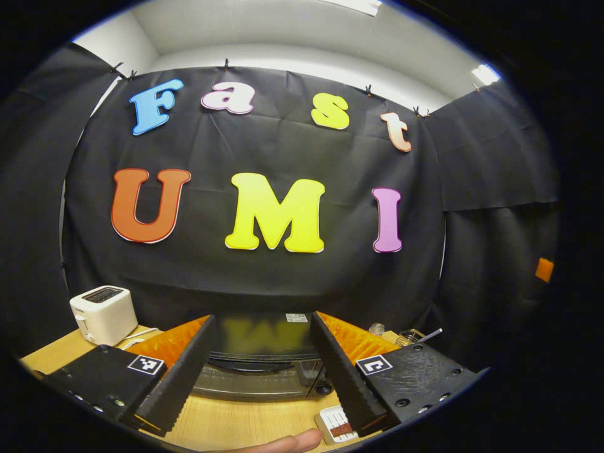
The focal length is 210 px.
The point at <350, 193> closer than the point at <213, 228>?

no

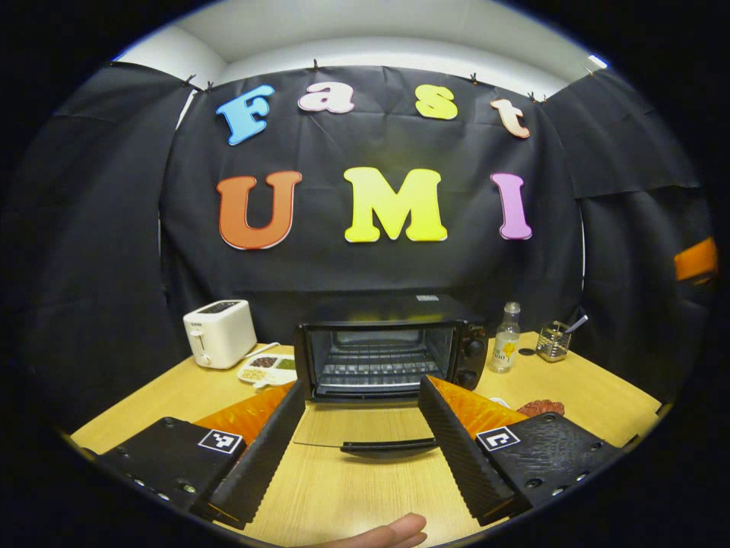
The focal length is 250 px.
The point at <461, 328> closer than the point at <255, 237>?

yes

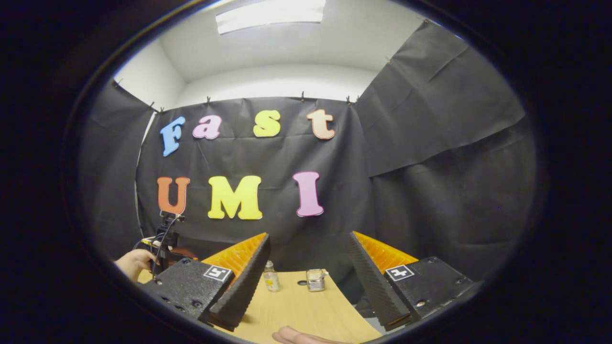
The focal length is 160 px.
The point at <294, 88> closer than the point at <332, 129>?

no

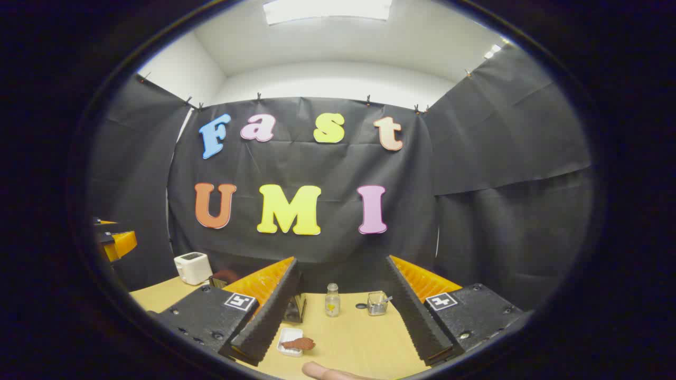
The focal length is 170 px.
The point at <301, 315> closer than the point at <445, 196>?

yes

